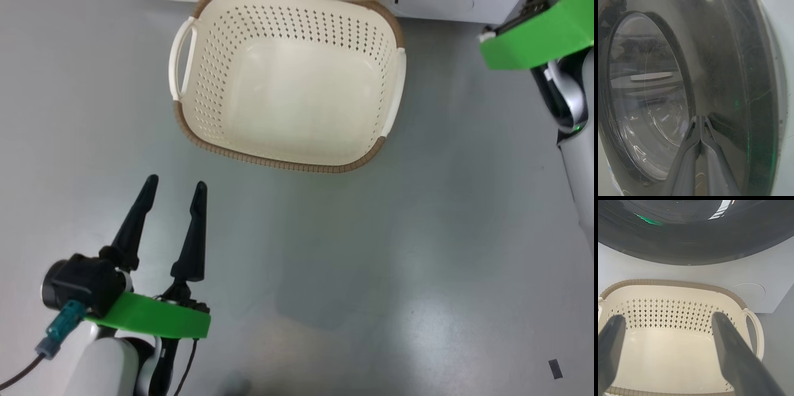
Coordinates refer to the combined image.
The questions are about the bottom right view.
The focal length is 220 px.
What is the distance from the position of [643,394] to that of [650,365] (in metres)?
0.168

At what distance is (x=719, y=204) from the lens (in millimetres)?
306

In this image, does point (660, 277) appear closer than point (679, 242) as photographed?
No

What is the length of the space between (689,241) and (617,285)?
16.9 centimetres

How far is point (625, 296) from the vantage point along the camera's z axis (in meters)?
0.421

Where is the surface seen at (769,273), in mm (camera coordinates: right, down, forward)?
(150, -51, 457)

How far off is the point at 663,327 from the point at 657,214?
276 millimetres

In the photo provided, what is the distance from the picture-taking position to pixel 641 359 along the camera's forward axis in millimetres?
457

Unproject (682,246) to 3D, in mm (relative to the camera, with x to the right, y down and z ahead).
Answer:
(-20, -79, 331)

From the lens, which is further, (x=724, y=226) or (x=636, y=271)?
(x=636, y=271)

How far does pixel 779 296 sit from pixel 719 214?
0.954 feet

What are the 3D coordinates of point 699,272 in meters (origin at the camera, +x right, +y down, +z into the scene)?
(0.006, -0.050, 0.432)

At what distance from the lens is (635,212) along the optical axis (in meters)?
0.292

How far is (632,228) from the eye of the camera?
0.990 ft

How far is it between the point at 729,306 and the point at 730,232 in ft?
0.553

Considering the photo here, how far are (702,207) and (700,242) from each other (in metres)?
0.050

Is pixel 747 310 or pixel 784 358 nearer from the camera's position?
pixel 747 310

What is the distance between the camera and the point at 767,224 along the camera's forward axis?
31.3 cm

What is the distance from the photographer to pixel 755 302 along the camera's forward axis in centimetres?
52.8

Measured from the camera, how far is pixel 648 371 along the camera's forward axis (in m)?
0.443

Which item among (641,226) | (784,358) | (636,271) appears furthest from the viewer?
(784,358)

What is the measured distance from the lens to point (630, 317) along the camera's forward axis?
46.5 centimetres

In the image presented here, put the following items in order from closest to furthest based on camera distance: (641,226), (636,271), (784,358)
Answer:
1. (641,226)
2. (636,271)
3. (784,358)
